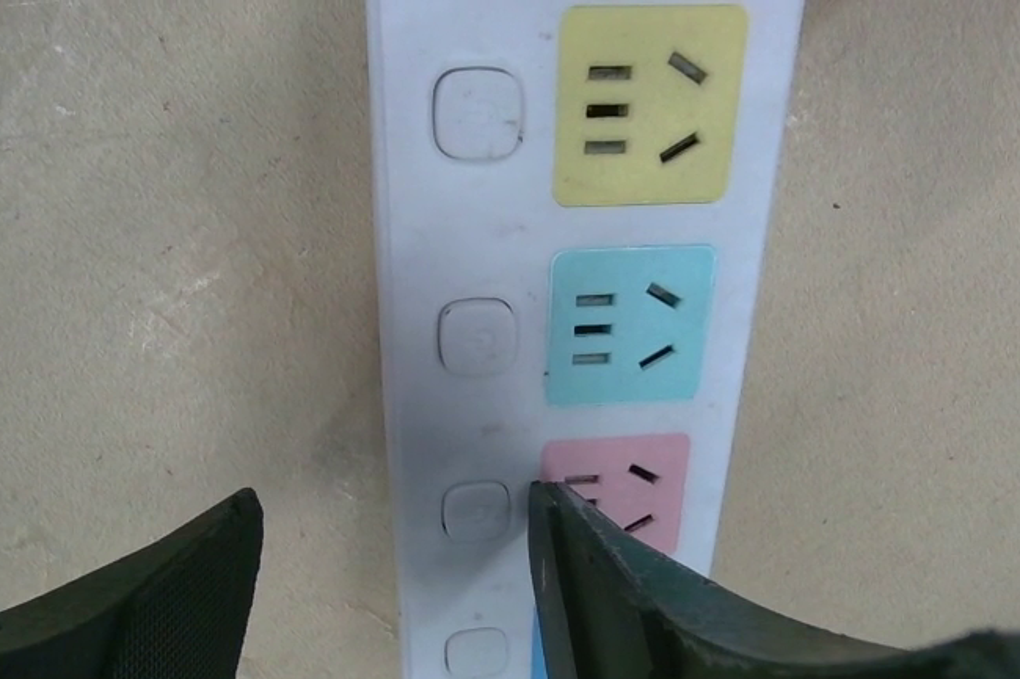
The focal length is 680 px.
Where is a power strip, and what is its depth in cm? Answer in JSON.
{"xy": [579, 121], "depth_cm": 12.1}
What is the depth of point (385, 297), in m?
0.131
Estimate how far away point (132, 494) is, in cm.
17.5
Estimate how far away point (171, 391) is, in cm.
16.5
